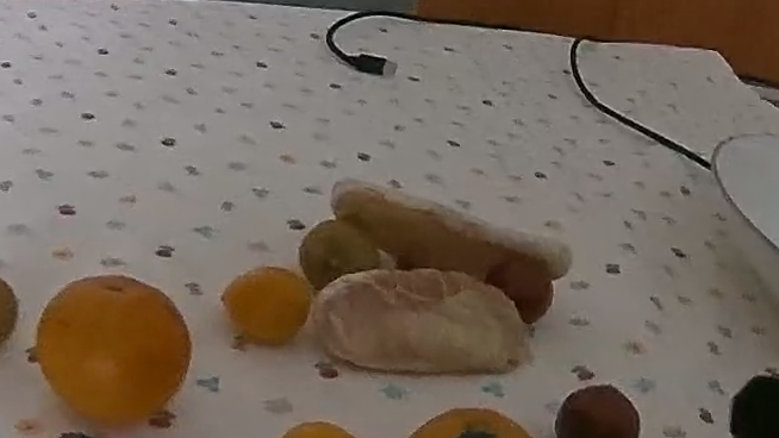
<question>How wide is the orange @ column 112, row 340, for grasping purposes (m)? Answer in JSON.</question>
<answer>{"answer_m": 0.041}</answer>
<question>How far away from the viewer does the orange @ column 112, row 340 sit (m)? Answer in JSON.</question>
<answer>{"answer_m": 0.228}</answer>
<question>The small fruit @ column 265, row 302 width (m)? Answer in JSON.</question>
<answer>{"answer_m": 0.027}</answer>
